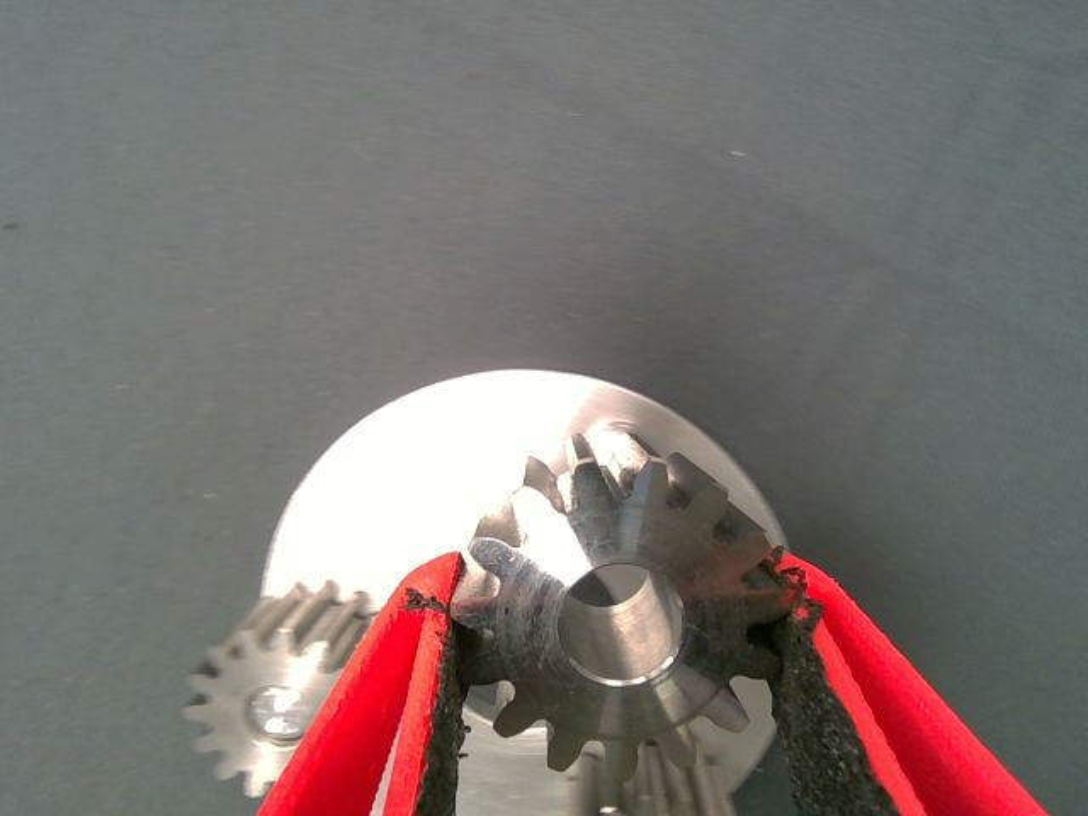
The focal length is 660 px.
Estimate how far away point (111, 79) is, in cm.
15.2
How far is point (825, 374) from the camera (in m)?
0.163
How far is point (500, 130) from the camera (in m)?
0.156
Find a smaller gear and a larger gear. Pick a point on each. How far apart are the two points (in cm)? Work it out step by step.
Smaller gear: at (262, 684), depth ≈ 13.8 cm
Larger gear: at (617, 587), depth ≈ 8.2 cm
Difference in the image plane ≈ 8.0 cm
Depth difference = 13.8 - 8.2 = 5.6 cm
Straight-line distance = √(difference in the image plane² + depth difference²) = √(8.0² + 5.6²) = 9.8 cm
